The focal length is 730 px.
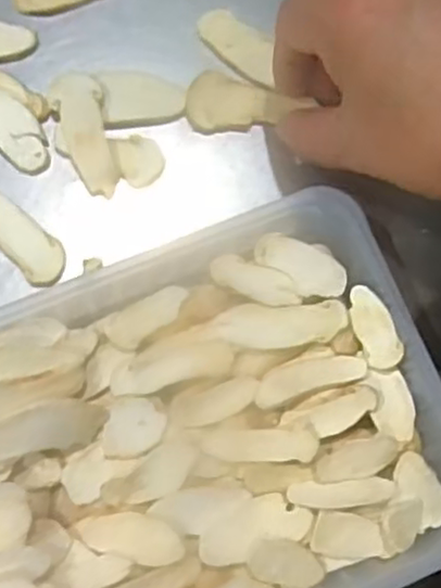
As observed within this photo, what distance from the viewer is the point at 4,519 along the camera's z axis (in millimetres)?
260

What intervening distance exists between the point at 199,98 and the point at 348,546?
0.672ft

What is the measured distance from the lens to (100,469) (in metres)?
0.278

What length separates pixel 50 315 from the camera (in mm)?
291

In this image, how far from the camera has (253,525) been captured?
0.911 feet

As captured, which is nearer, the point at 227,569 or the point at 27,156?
the point at 227,569

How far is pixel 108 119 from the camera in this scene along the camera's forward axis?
12.95 inches

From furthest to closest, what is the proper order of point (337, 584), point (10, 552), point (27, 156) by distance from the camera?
point (27, 156), point (337, 584), point (10, 552)

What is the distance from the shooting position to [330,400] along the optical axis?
29.4 centimetres

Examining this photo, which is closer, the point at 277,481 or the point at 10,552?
the point at 10,552

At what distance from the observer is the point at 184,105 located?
1.104ft

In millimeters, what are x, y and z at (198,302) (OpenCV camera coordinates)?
(-9, 4, 303)

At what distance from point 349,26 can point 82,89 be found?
0.411 feet

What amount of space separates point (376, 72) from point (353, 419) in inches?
5.10

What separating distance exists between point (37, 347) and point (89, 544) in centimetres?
7.9

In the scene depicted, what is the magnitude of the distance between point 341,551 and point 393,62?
0.180 m

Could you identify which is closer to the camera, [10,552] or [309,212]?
[10,552]

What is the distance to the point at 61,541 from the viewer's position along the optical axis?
268 millimetres

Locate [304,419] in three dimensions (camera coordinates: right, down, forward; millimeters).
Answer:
(34, 51, 290)

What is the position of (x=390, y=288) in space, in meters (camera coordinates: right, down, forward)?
(0.070, -0.002, 0.303)

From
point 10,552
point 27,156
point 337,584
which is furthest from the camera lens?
point 27,156

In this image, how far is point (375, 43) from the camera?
250mm

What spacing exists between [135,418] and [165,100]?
0.145m
